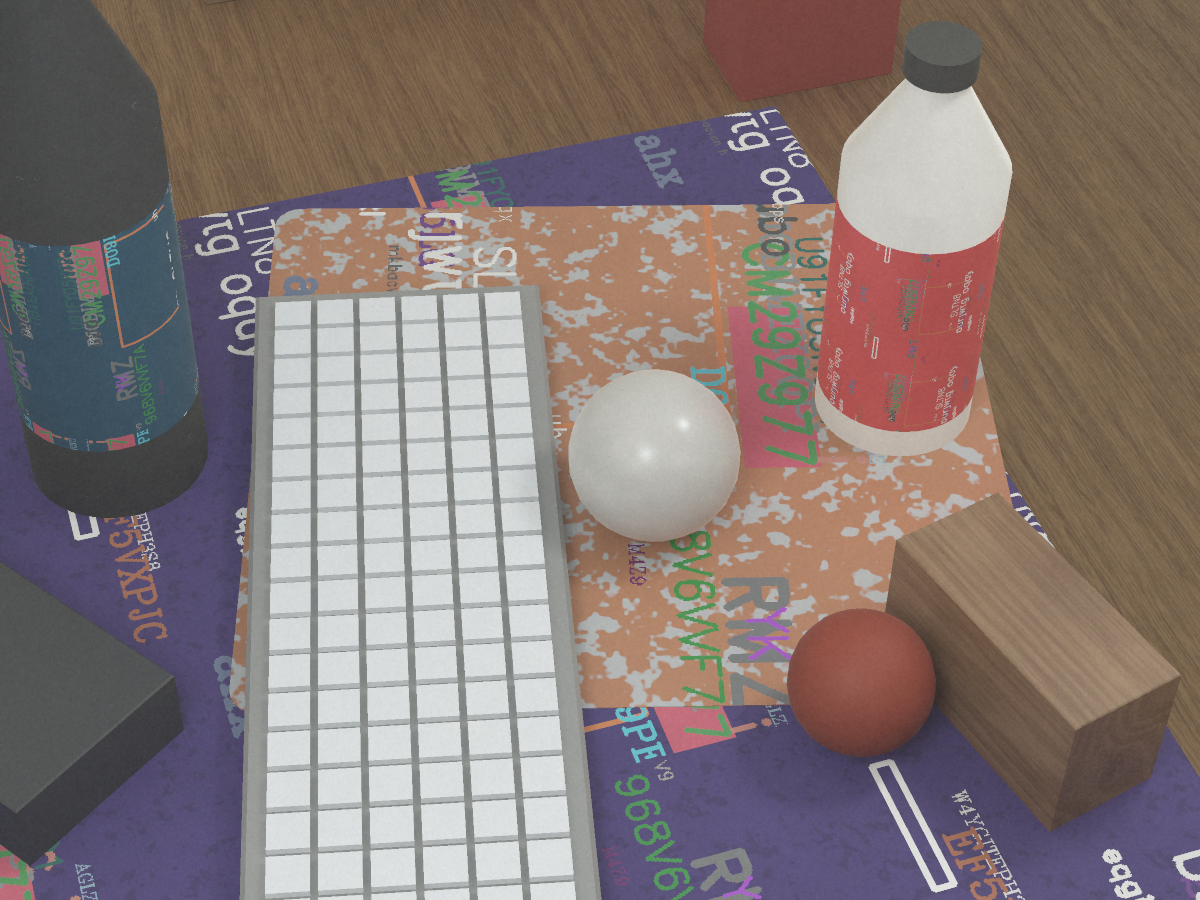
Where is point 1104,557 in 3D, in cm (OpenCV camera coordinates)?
(47.7, 10.2, 222.5)

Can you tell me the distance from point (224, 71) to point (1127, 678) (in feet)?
6.750

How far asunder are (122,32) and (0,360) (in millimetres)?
1819

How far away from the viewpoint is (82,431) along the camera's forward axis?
3.146 feet

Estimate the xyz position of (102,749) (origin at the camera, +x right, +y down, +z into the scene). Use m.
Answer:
(-0.185, 0.111, 0.874)

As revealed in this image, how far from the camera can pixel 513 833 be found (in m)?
0.863

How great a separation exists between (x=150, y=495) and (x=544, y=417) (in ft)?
0.563

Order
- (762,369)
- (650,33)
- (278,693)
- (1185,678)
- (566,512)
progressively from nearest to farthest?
(278,693) → (566,512) → (762,369) → (1185,678) → (650,33)

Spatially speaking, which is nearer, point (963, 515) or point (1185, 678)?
point (963, 515)

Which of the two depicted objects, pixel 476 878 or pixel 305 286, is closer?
pixel 476 878

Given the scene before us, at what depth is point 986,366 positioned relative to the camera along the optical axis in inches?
94.88

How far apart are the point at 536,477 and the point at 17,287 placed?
22.7cm

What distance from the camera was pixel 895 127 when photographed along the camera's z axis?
93.1 cm

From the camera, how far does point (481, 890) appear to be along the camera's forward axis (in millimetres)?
845

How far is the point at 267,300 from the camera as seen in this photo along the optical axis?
1.073 metres

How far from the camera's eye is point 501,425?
3.326ft

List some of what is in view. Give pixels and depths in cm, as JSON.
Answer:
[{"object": "keyboard", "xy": [410, 607], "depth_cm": 94.4}]

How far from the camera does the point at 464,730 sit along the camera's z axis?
2.954 feet
